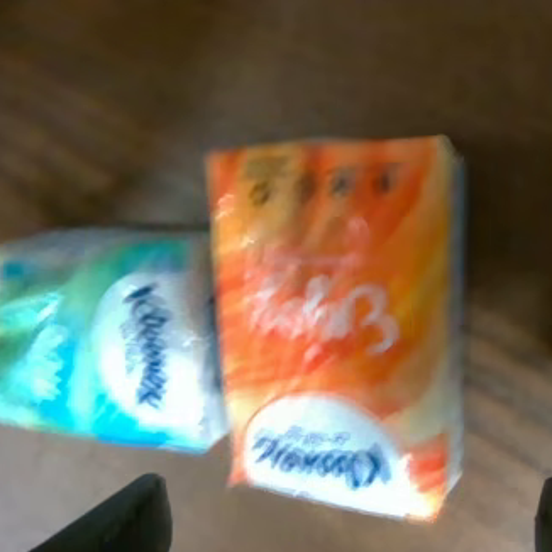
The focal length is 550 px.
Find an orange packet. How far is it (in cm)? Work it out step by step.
Location: (339, 214)
Opposite edges: (335, 141), (335, 505)
Size in the image = 505 - 141 = 364 px
True size ≈ 7.3 cm
Depth = focal length * true size / size in the image = 550 * 7.3 / 364 = 11.0 cm
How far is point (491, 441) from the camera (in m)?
0.129
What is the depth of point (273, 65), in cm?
13.6
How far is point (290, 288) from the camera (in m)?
0.108
